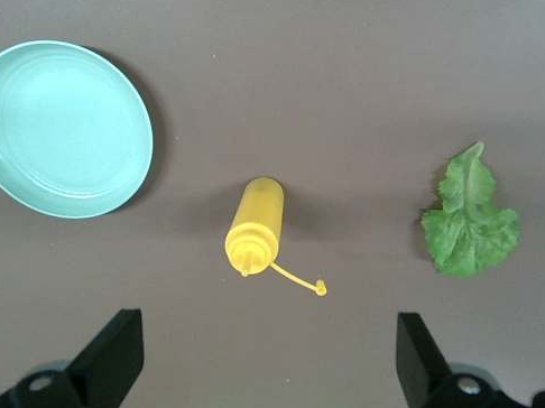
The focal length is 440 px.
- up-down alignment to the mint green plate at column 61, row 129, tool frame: 6.1 cm up.
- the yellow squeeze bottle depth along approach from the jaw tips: 20.8 cm.
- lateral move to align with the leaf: 22.1 cm right.
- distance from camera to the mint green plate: 48.7 cm.
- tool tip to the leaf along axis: 35.4 cm.
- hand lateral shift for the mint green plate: 25.8 cm left.
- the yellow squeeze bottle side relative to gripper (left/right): Left.
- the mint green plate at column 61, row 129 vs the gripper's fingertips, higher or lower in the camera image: Higher.
